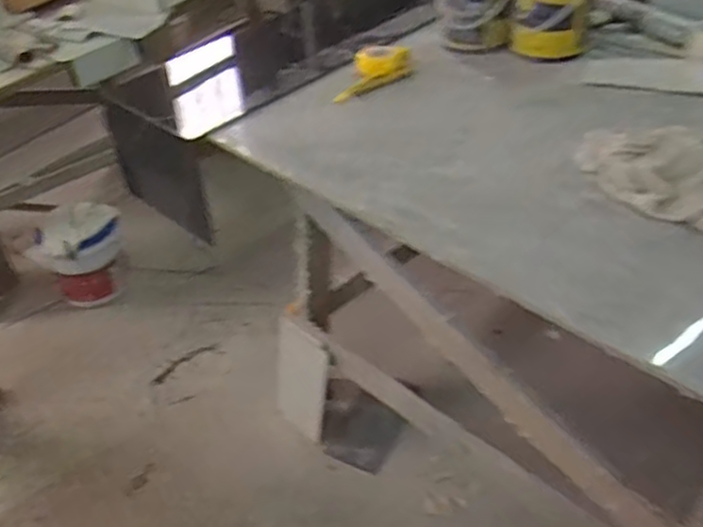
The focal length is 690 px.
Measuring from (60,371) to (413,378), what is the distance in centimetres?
120.7

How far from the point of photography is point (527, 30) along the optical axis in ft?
4.67

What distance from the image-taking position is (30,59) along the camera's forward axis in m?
1.96

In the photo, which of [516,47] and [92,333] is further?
[92,333]

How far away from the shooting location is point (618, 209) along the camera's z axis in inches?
41.90

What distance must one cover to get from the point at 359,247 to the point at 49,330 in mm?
1424

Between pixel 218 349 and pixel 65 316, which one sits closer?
pixel 218 349

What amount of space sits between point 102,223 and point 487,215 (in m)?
1.55

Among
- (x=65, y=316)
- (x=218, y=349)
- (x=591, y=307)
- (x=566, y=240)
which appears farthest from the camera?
(x=65, y=316)

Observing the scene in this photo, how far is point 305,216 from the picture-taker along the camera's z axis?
148.8 centimetres

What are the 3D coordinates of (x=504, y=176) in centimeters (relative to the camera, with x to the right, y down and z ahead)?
(23.4, -13.6, 114.3)

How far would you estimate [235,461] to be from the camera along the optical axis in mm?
1801

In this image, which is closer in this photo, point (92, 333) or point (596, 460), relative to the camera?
point (596, 460)

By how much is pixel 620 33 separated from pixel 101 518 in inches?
63.64

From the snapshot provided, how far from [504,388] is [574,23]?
69.4 cm

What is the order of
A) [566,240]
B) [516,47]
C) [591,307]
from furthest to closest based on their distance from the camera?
[516,47], [566,240], [591,307]

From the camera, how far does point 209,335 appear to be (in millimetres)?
2180

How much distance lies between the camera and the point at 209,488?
1.72 meters

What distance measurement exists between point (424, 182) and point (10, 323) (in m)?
1.73

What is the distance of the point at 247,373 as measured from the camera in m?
2.00

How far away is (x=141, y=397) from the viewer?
2093mm

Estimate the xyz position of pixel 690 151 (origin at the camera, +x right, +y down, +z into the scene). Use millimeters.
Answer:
(486, -163, 1106)

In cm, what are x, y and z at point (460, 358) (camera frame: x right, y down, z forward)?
(19.8, 18.1, 134.5)
